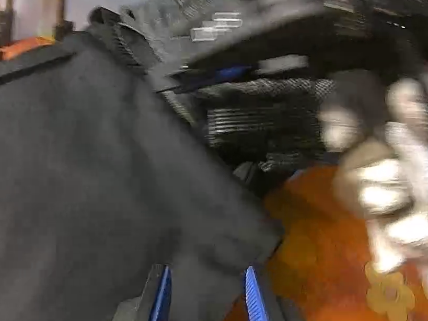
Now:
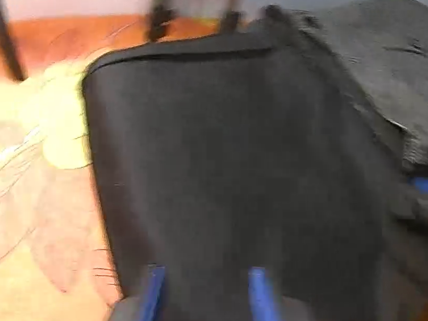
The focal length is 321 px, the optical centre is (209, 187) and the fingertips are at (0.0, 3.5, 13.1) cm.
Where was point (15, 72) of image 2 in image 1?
out of view
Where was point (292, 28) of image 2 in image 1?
[114, 25]
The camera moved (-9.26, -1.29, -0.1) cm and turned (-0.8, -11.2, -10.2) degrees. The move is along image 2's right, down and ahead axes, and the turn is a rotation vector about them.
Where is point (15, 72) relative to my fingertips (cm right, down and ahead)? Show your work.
In image 1: out of view, so can't triangulate
Depth ≈ 24.0 cm
Right of the camera ≈ -17.6 cm
Down from the camera ≈ -10.4 cm
Offset = (right, down, depth) - fingertips = (-17.6, -10.4, 24.0) - (0.0, 3.5, 13.1) = (-17.6, -13.9, 10.9) cm
Between the fingers? no
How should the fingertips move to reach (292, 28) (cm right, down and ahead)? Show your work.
In image 1: (114, 25)
Lens distortion: too large to triangulate
Depth ≈ 28.7 cm
Right of the camera ≈ 8.4 cm
Down from the camera ≈ -15.9 cm
Offset = (right, down, depth) - fingertips = (8.4, -15.9, 28.7) - (0.0, 3.5, 13.1) = (8.4, -19.4, 15.6) cm
Between the fingers? no
